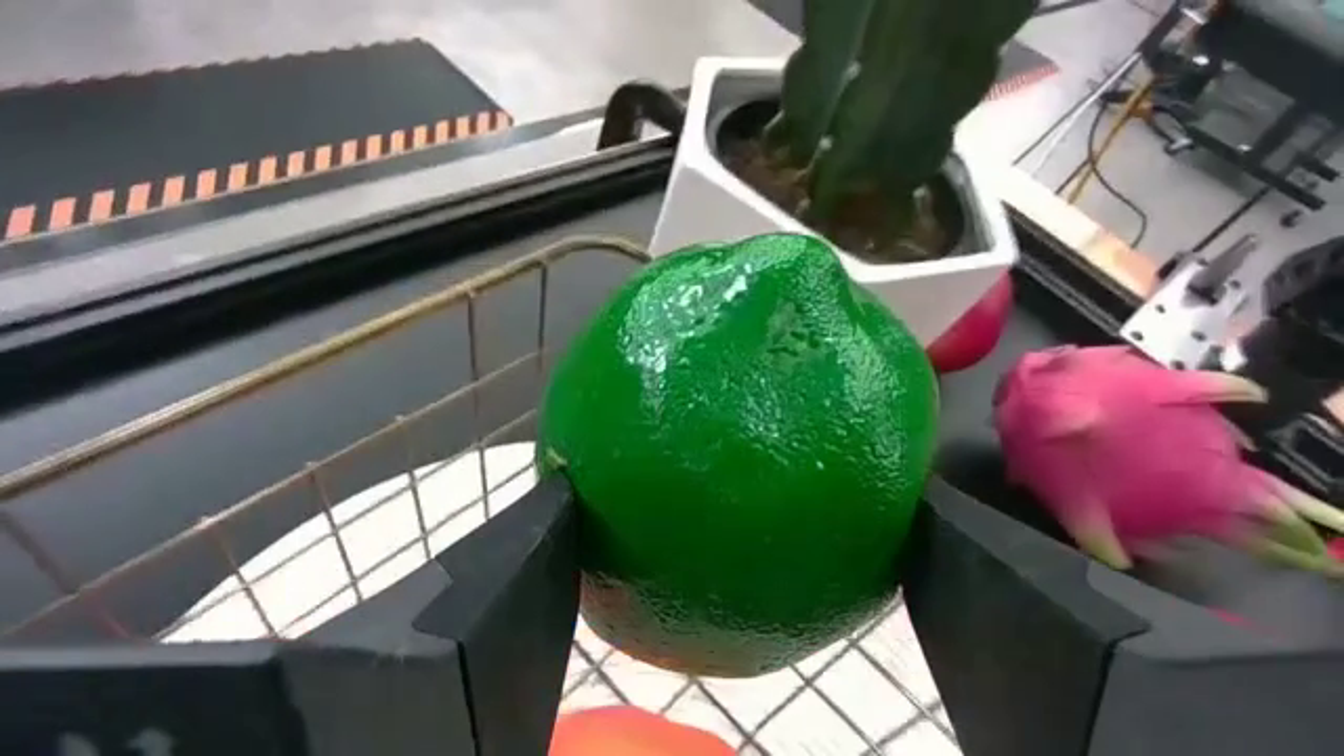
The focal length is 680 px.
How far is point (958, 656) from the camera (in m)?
0.084
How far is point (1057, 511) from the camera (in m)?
0.319
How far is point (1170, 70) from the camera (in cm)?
83.7
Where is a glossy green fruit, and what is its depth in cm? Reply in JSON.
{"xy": [740, 452], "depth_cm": 8.4}
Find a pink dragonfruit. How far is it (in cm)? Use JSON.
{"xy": [1135, 452], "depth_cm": 29.8}
